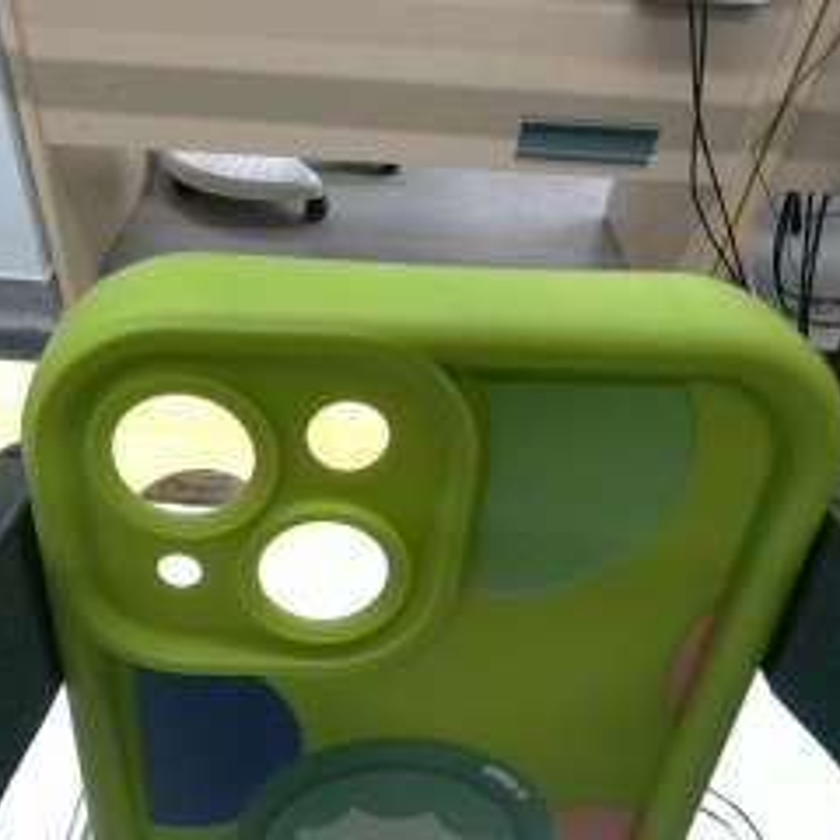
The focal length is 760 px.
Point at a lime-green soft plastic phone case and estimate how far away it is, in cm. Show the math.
Pixel: (425, 649)
Opposite edges: (43, 547), (806, 547)
Apparent span = 806 − 43 = 763 px
Real span ≈ 6.7 cm
Distance = focal length × real span ÷ apparent span = 760 × 6.7 ÷ 763 = 6.7 cm
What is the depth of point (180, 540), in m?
0.066
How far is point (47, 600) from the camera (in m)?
0.075
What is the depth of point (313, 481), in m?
0.063
